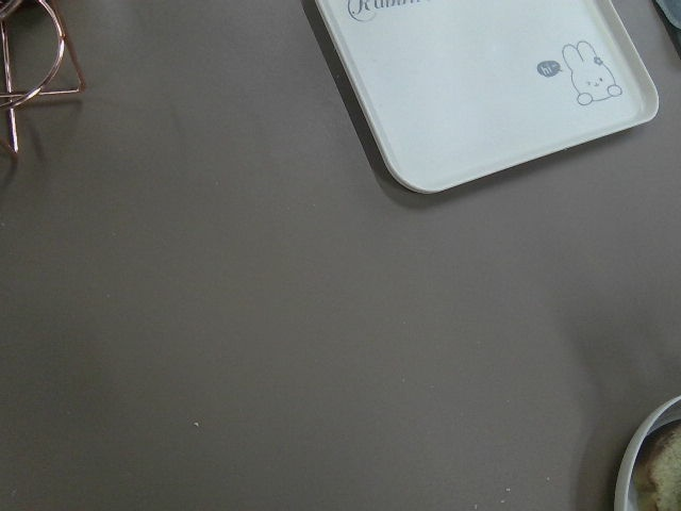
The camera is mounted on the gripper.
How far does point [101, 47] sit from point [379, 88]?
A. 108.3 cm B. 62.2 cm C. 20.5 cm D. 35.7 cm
C.
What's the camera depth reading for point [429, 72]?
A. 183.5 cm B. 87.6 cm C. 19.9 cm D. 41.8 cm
D.
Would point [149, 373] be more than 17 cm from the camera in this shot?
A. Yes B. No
A.
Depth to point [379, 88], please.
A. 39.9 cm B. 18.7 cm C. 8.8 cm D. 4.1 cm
A.
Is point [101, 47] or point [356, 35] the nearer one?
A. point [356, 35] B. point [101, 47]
B.
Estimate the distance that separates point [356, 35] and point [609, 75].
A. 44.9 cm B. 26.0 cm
B.
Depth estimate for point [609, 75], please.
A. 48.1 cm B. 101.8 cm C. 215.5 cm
A.
